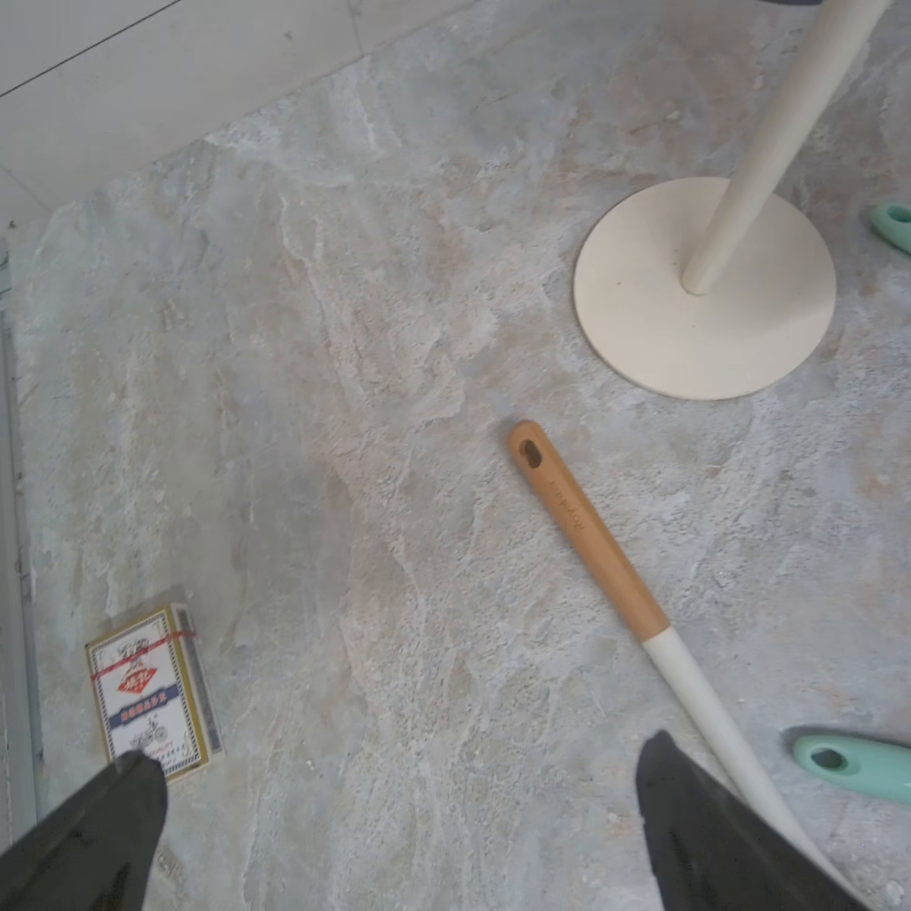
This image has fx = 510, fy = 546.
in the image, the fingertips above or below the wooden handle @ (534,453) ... below
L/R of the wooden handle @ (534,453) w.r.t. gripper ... right
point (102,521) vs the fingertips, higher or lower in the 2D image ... higher
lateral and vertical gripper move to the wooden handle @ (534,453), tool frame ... right by 71 mm, down by 29 mm
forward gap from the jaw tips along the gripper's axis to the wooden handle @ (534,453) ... 194 mm
